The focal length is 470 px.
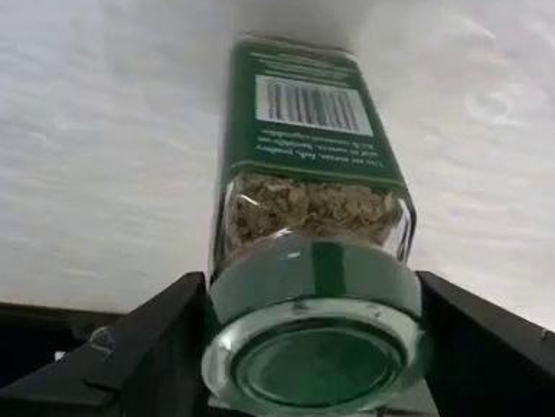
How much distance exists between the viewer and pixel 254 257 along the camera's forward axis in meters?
0.09

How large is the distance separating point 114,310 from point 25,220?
0.07 meters

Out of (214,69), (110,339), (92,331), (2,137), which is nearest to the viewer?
(110,339)

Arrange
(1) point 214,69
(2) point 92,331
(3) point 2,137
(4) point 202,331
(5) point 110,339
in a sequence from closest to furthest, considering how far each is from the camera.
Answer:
1. (5) point 110,339
2. (4) point 202,331
3. (1) point 214,69
4. (3) point 2,137
5. (2) point 92,331

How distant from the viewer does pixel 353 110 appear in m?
0.12

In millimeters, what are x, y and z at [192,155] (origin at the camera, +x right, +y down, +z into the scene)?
(-35, -22, 191)

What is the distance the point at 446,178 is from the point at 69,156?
156 mm

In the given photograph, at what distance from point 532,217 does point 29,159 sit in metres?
0.22

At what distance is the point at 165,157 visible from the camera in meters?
0.19

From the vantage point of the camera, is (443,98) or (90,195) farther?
(90,195)

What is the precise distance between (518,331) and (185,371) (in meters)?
0.06

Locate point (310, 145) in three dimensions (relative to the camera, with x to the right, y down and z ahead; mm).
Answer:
(7, -14, 106)

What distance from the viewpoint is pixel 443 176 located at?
194mm

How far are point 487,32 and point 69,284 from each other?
22.7cm

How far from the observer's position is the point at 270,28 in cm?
15.6

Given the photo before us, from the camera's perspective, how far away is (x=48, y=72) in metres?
0.17

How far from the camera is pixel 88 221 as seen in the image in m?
0.22

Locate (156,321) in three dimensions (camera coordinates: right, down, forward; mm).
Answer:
(-20, 19, 78)

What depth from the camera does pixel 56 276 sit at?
0.809 ft

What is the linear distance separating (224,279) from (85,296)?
0.645 feet

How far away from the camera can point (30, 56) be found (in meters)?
0.17

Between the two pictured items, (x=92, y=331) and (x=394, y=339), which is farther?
(x=92, y=331)

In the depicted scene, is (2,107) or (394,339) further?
(2,107)
